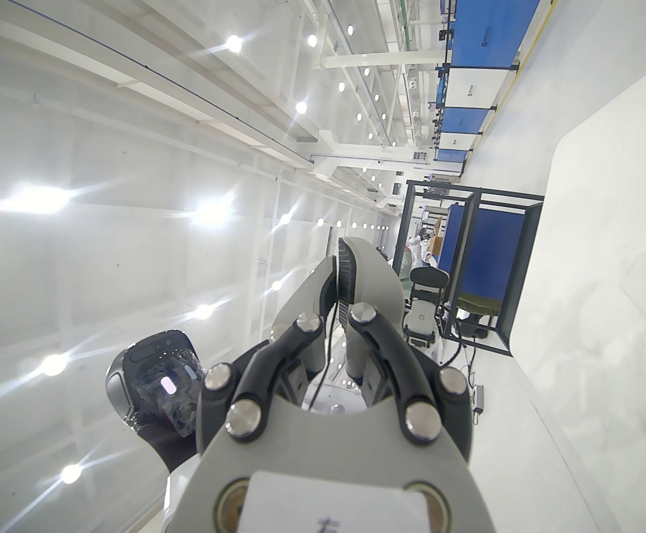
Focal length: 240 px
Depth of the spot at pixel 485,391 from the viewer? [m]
2.23

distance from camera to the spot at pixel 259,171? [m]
4.15

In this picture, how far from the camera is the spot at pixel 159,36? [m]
2.43

